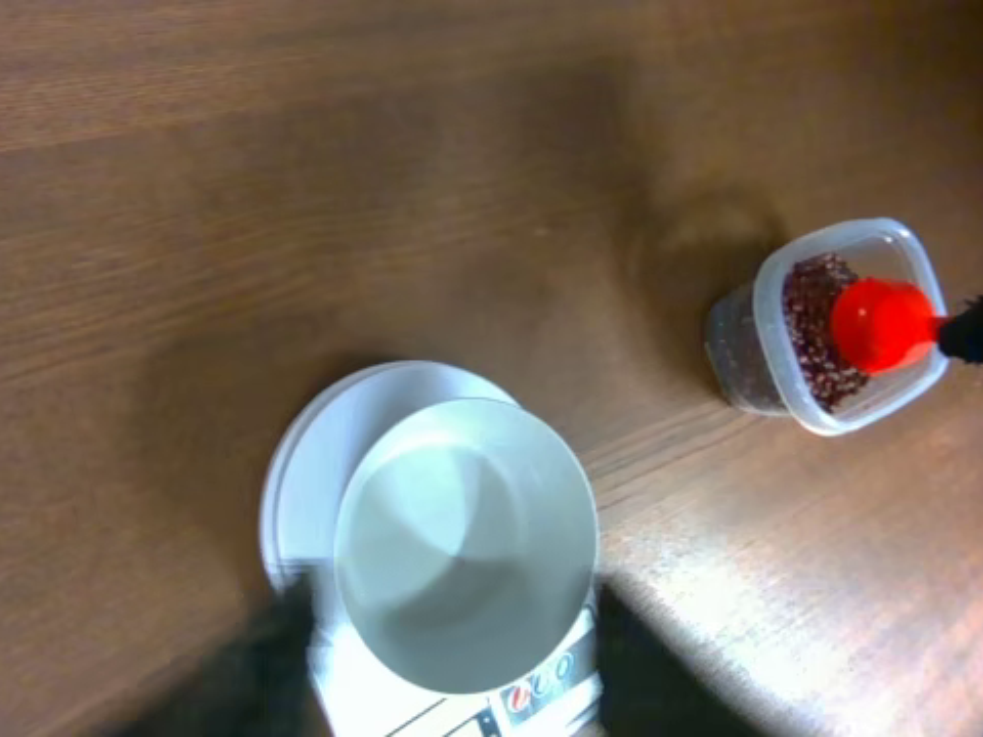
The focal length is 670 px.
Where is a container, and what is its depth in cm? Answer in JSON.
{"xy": [877, 244], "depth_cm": 45.0}
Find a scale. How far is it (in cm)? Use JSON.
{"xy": [375, 705], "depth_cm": 30.8}
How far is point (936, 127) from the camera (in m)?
0.61
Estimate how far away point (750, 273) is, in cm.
47.9
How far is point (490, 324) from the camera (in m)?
0.39
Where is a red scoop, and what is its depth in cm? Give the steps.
Location: (885, 324)
Endpoints: (886, 281), (886, 369)
Apparent size = 369 − 281 = 88 px
Physical size ≈ 5.5 cm
Depth = focal length × physical size ÷ apparent size = 670 × 5.5 ÷ 88 = 41.9 cm
